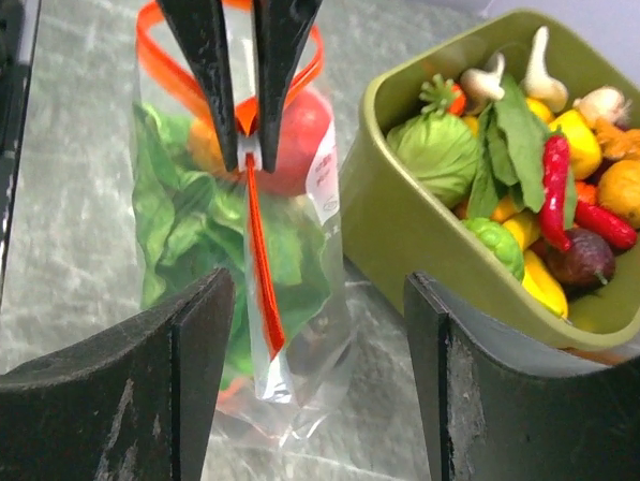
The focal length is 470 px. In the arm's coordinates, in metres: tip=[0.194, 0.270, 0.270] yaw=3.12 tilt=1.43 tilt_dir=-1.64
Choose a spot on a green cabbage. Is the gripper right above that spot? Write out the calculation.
Green cabbage: pixel (432, 143)
Where the gripper would land: (206, 413)
Error right in the picture ≈ 0.161 m
Error up in the picture ≈ 0.232 m
Picture right, in the arm's axes = (cos(yaw), sin(yaw)) = (cos(3.12), sin(3.12)) = (-1.000, 0.022)
Picture up, in the arm's axes = (-sin(yaw), cos(yaw)) = (-0.022, -1.000)
Move = error right * picture right + error up * picture up = 0.161 * (-1.000, 0.022) + 0.232 * (-0.022, -1.000) = (-0.166, -0.228) m
Goal = tip + move = (0.194, 0.270) + (-0.166, -0.228) = (0.028, 0.042) m
Distance to move = sqrt((-0.166)^2 + (-0.228)^2) = 0.282 m
Lined up (within 0.02 m)? 0.282 >= 0.02, so no
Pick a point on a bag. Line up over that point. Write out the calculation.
Bag: pixel (183, 250)
Where the gripper would land: (206, 413)
Error right in the picture ≈ -0.041 m
Error up in the picture ≈ 0.035 m
Picture right, in the arm's axes = (cos(yaw), sin(yaw)) = (cos(3.12), sin(3.12)) = (-1.000, 0.022)
Picture up, in the arm's axes = (-sin(yaw), cos(yaw)) = (-0.022, -1.000)
Move = error right * picture right + error up * picture up = -0.041 * (-1.000, 0.022) + 0.035 * (-0.022, -1.000) = (0.040, -0.036) m
Goal = tip + move = (0.194, 0.270) + (0.040, -0.036) = (0.234, 0.234) m
Distance to move = sqrt(0.040^2 + (-0.036)^2) = 0.054 m
Lined up to begin with (within 0.02 m)? 0.054 >= 0.02, so no
